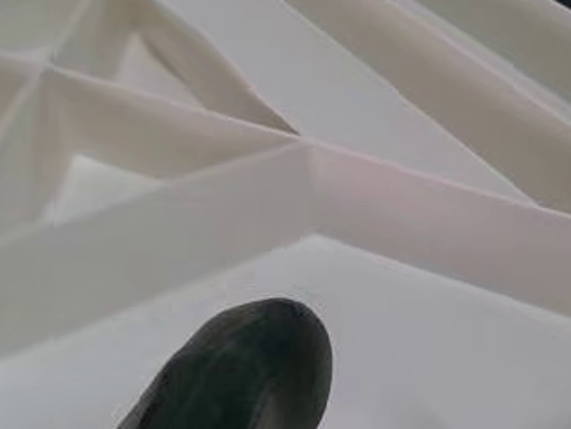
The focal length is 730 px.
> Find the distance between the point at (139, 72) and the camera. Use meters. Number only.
0.246
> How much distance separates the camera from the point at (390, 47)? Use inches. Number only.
9.7
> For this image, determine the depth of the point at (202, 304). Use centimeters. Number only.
17.0
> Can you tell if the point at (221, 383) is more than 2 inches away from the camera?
yes
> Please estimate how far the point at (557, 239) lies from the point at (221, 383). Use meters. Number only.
0.111
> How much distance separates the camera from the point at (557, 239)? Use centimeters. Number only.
15.9
